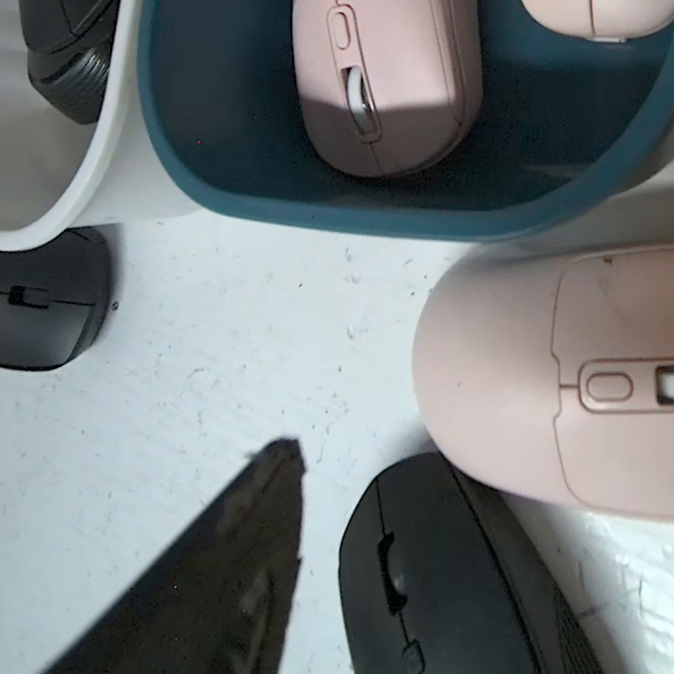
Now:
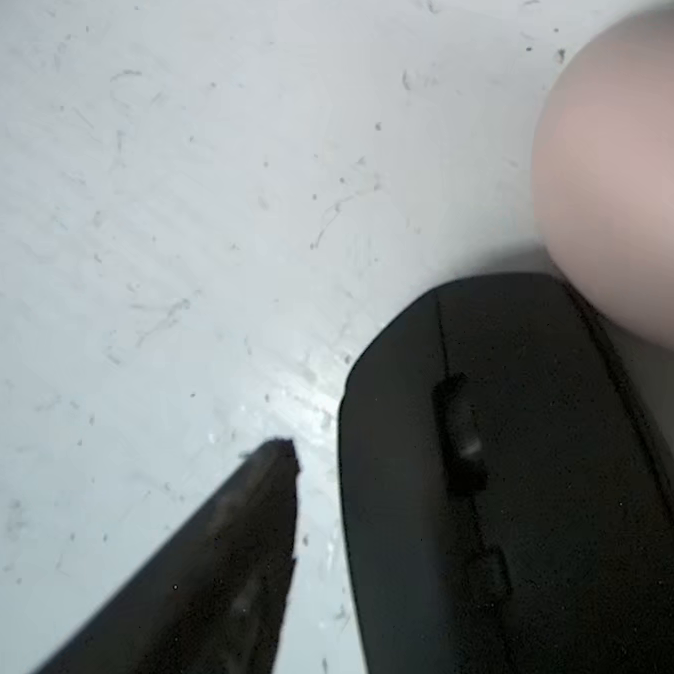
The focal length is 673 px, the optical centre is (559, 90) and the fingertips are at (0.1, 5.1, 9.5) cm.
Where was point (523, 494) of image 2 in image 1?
[428, 602]
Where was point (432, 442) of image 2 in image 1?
[380, 581]
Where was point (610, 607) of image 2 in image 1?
[479, 663]
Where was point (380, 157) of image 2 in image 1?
[344, 389]
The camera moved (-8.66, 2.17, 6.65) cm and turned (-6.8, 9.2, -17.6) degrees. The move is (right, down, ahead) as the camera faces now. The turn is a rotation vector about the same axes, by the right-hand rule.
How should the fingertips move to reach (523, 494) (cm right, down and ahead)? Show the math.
Same point in image 1: (428, 602)
Lens distortion: small
With the camera's turn undone = (428, 602) rotated by (6.8, -9.2, 17.6) degrees = (190, 436)
Parallax in x = 190 - 523 = -333 px
Pixels from centre = 190 - 559 = -369 px
Depth = (focal length · move right - pixels from centre · move ahead) / parallax = (673 · (-8.66) - (-369) · 6.65) / (-333) = (-5828.18 - (-2453.85)) / (-333) = -3374.33 / (-333) = 10.1 cm
Right of the camera ≈ -0.5 cm
Down from the camera ≈ 5.6 cm
From the fingertips = (right, down, depth) - fingertips = (-0.5, 5.6, 10.1) - (0.1, 5.1, 9.5) = (-0.6, 0.5, 0.6) cm
Between the fingers? yes
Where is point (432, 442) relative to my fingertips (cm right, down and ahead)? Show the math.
Same point in image 1: (380, 581)
Lens distortion: small
With the camera's turn undone = (380, 581) rotated by (6.8, -9.2, 17.6) degrees = (145, 408)
Parallax in x = 145 - 432 = -287 px
Pixels from centre = 145 - 559 = -414 px
Depth = (focal length · move right - pixels from centre · move ahead) / parallax = (673 · (-8.66) - (-414) · 6.65) / (-287) = (-5828.18 - (-2753.1)) / (-287) = -3075.08 / (-287) = 10.7 cm
Right of the camera ≈ -2.0 cm
Down from the camera ≈ 5.2 cm
From the fingertips = (right, down, depth) - fingertips = (-2.0, 5.2, 10.7) - (0.1, 5.1, 9.5) = (-2.1, 0.1, 1.2) cm
Between the fingers? maybe
